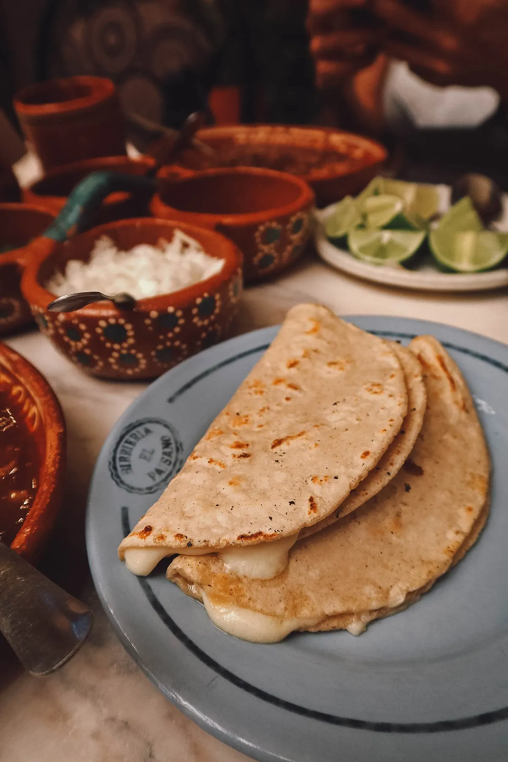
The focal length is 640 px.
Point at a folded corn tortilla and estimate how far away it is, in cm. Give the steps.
Pixel: (370, 535)
Edges: (238, 636), (482, 439)
Apparent size = √((482 − 238)² + (636 − 439)²) = 314 px
Real size ≈ 12.2 cm
Distance = focal length × real size ÷ apparent size = 640 × 12.2 ÷ 314 = 24.9 cm
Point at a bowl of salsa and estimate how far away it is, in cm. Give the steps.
Pixel: (294, 155)
Edges: (184, 152), (379, 165)
Apparent size = √((379 − 184)² + (165 − 152)²) = 195 px
Real size ≈ 16.4 cm
Distance = focal length × real size ÷ apparent size = 640 × 16.4 ÷ 195 = 53.8 cm
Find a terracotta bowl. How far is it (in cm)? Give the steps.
Pixel: (149, 317)
Edges: (34, 312), (239, 297)
Apparent size = √((239 − 34)² + (312 − 297)²) = 206 px
Real size ≈ 10.5 cm
Distance = focal length × real size ÷ apparent size = 640 × 10.5 ÷ 206 = 32.6 cm
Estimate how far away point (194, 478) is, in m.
0.263
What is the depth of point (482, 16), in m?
0.518
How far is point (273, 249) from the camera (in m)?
0.406
